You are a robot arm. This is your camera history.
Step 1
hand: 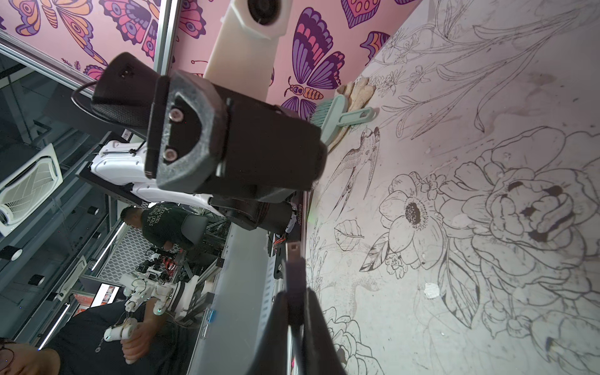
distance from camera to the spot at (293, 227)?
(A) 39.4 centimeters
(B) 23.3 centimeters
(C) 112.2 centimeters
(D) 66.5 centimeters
A
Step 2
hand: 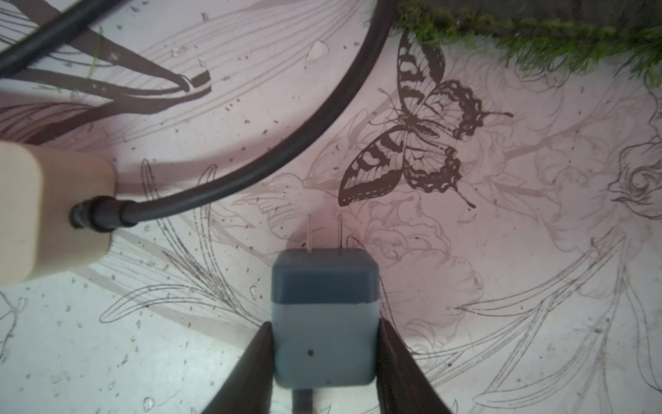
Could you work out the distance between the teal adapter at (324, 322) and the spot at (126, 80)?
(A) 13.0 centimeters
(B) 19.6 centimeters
A
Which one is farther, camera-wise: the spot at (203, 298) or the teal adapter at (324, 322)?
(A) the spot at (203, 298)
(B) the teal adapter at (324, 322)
A
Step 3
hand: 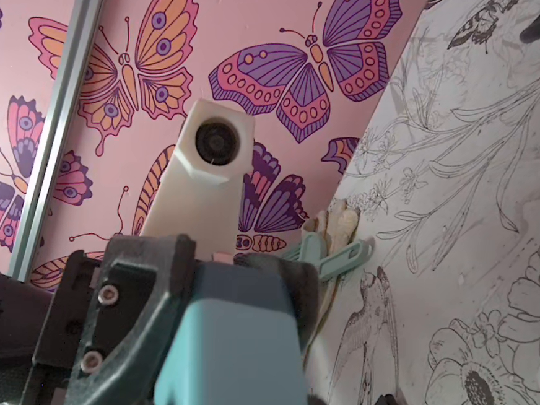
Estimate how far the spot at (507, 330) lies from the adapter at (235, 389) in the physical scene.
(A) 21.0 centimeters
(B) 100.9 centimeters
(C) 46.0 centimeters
A
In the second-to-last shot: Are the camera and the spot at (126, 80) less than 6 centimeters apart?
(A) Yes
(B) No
B
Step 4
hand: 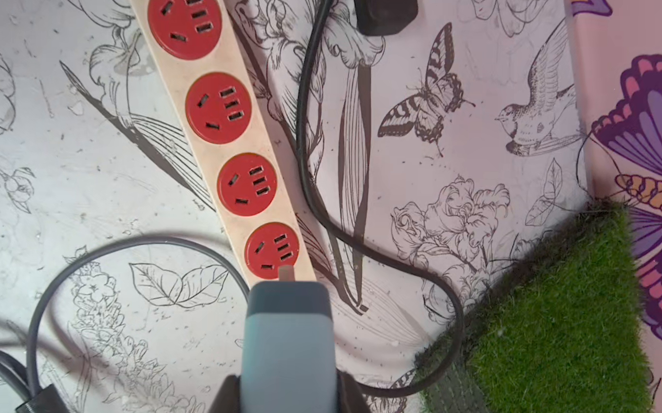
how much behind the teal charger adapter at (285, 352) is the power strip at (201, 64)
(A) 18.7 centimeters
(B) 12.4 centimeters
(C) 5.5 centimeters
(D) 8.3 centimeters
D
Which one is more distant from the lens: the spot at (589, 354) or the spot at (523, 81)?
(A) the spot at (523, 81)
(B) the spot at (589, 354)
B
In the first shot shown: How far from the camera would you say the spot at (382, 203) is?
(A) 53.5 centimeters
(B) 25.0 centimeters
B
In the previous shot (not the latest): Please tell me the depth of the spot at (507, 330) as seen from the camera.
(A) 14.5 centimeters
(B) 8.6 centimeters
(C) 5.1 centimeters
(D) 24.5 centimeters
D
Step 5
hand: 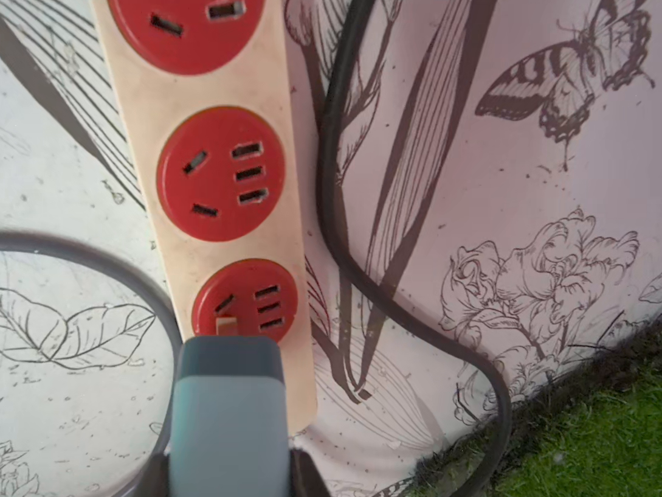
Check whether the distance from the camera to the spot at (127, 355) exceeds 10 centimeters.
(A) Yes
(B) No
A
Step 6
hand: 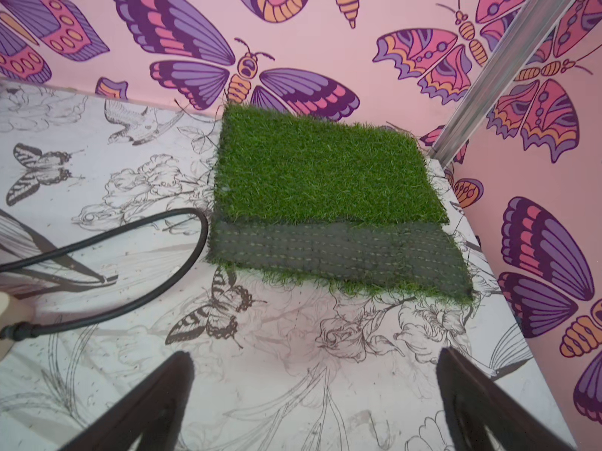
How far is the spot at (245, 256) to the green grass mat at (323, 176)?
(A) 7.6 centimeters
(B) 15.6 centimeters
B
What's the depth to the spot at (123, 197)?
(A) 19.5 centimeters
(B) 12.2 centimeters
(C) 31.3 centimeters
C
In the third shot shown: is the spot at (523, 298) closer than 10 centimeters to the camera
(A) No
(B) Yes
A
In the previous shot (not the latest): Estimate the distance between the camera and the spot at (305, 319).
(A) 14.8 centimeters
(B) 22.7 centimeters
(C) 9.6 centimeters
A
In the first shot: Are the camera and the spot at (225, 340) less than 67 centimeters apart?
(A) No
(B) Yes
B
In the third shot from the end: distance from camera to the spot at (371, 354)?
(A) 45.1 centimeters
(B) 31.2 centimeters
B
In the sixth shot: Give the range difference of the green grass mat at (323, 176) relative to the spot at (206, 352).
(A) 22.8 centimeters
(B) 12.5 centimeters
B
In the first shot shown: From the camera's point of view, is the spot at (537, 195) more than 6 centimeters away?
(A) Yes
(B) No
A
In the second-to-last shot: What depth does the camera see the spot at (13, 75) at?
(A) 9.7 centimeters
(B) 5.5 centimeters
A
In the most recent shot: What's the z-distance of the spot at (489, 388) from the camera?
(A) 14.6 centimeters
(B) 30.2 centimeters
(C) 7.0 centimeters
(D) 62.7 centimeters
C
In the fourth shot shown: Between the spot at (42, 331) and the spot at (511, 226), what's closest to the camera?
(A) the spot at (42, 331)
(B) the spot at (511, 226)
A
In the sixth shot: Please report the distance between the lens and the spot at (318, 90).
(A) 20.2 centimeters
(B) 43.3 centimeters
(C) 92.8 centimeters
B
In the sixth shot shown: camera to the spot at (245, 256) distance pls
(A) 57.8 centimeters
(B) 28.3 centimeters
B
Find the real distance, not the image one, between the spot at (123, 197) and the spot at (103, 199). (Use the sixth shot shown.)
2.0 centimeters
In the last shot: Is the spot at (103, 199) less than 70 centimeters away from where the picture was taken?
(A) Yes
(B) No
A
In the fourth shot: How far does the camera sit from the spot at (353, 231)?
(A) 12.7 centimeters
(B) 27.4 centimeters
B
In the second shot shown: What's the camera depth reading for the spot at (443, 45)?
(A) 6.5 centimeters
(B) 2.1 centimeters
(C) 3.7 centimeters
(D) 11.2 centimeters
D
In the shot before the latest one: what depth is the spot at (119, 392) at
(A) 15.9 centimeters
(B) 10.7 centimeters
A
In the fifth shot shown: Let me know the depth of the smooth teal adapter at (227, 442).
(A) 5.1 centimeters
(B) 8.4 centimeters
B
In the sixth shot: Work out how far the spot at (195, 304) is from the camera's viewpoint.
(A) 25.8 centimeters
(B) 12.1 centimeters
A
